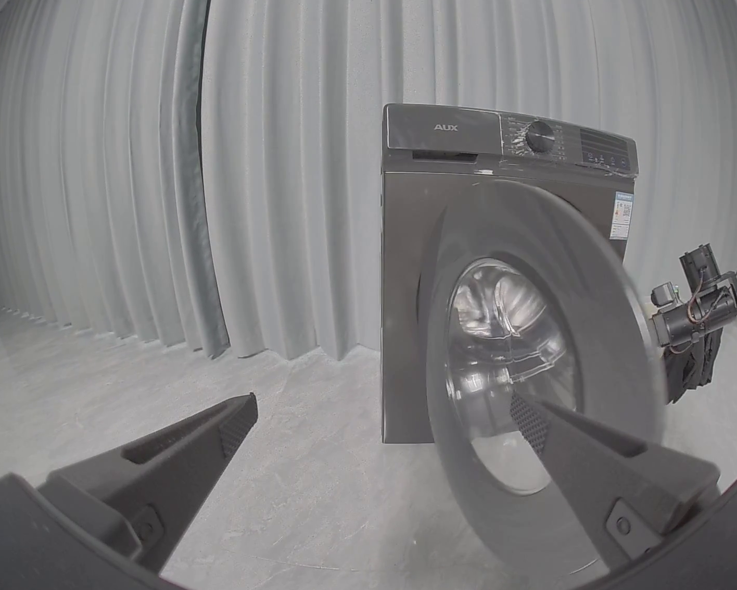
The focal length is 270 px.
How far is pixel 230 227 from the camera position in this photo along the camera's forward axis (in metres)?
0.925

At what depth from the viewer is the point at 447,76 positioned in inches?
28.24

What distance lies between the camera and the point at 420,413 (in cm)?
67.2

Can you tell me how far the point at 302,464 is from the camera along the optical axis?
0.683 meters

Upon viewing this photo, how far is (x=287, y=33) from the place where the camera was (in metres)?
0.662

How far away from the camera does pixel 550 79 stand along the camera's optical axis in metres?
0.649

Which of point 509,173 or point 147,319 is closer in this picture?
point 509,173

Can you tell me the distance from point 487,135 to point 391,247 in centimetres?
27.7

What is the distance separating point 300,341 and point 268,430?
409 millimetres

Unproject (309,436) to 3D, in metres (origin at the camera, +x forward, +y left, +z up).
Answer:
(0.777, 0.179, -0.431)

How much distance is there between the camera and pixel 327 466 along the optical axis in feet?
2.233

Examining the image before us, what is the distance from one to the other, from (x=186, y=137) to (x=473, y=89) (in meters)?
1.074

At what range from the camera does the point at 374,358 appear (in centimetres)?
114.7

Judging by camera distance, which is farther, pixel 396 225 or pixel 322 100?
pixel 322 100

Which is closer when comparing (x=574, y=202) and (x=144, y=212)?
(x=574, y=202)

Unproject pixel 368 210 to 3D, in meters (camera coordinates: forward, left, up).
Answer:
(0.933, 0.002, 0.300)

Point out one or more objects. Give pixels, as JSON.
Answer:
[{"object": "door", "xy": [606, 301]}]

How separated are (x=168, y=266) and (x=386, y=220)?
3.448ft
